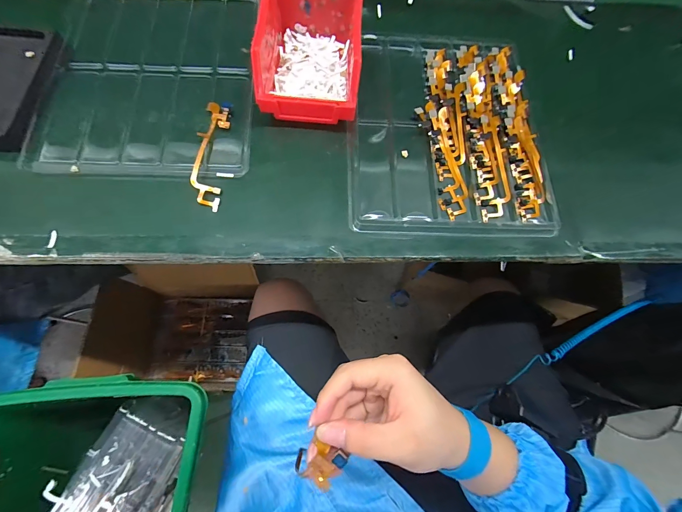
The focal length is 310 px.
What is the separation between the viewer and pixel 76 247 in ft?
0.952

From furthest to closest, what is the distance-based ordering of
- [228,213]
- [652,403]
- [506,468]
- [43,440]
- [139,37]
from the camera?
1. [652,403]
2. [43,440]
3. [139,37]
4. [228,213]
5. [506,468]

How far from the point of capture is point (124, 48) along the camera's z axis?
1.218 feet

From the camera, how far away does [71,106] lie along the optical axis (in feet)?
1.102

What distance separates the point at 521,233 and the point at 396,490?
0.311m

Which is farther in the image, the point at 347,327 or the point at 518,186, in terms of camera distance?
the point at 347,327

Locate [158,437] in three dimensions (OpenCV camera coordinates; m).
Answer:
(-0.240, 0.239, 0.405)

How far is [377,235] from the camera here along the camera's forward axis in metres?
0.314

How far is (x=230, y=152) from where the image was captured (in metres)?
0.333

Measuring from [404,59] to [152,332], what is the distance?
825 millimetres

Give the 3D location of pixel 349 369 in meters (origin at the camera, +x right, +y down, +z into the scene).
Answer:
(0.006, 0.083, 0.224)

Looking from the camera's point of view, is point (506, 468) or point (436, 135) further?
point (436, 135)

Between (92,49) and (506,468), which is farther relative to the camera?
(92,49)

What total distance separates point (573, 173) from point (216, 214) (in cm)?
56.0

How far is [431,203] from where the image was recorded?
0.330 metres

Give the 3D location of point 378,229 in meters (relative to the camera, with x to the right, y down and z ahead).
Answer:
(0.039, -0.027, 0.317)

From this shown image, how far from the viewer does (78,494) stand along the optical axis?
375mm

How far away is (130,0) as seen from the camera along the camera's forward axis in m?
0.390

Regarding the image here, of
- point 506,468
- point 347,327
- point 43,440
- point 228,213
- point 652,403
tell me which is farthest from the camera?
point 347,327

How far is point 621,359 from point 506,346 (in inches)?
7.85

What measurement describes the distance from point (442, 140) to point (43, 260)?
0.422 meters

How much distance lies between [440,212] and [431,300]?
64.7 centimetres

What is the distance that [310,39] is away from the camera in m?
0.386
